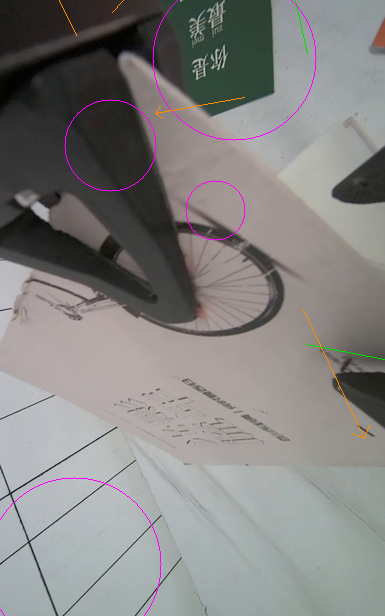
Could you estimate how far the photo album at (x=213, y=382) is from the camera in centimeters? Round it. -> 15
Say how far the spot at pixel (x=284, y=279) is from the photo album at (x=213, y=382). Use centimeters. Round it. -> 8
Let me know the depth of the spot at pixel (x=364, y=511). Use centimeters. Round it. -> 23
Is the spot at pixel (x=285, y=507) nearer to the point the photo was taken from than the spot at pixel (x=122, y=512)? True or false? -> True.
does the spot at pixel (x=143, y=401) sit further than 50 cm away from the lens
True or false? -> False.
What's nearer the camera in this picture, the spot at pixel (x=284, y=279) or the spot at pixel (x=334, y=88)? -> spot at pixel (x=284, y=279)
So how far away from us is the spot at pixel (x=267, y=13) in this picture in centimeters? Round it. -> 19
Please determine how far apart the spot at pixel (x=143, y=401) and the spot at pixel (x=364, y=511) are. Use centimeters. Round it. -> 18
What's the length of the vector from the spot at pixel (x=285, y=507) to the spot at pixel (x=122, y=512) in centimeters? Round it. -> 22
